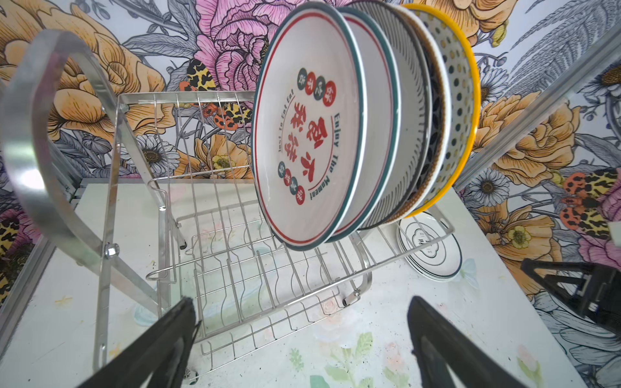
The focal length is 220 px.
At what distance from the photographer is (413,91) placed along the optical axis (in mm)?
153

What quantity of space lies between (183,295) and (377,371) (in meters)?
0.400

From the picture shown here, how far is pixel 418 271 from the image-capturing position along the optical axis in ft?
1.800

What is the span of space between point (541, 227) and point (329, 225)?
0.808 meters

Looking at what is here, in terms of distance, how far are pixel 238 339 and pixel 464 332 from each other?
0.504m

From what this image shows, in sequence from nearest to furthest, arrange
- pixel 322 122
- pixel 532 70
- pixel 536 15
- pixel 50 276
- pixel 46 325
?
pixel 322 122
pixel 46 325
pixel 50 276
pixel 536 15
pixel 532 70

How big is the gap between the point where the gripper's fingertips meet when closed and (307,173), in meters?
0.133

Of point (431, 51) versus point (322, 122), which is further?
point (322, 122)

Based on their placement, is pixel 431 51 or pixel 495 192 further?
pixel 495 192

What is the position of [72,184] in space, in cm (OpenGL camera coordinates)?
(-55.0, 0.6, -52.2)

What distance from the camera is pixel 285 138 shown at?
0.249 metres

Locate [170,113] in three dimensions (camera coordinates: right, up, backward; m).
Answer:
(-0.280, 0.147, -0.463)

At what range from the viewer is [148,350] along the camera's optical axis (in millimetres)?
66

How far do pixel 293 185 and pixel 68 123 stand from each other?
20.62 inches

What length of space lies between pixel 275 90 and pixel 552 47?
677mm

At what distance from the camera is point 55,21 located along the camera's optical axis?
32.6cm

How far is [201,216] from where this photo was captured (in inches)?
20.99

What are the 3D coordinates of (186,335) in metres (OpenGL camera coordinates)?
(-0.046, -0.055, -0.087)

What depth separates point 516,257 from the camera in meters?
0.679

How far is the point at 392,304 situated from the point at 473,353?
1.668ft

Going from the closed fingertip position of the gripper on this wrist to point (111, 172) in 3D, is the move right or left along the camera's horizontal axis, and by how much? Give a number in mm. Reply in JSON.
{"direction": "left", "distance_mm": 162}

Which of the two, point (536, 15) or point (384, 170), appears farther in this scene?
point (536, 15)

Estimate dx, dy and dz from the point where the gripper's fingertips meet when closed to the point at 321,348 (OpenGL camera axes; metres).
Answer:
(0.038, -0.242, -0.330)

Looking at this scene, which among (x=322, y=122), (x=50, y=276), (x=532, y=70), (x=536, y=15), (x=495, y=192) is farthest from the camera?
(x=495, y=192)

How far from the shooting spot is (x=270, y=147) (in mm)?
277

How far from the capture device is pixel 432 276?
0.539 metres

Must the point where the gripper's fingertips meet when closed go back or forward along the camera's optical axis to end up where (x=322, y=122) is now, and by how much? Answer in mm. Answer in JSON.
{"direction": "forward", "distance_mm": 94}
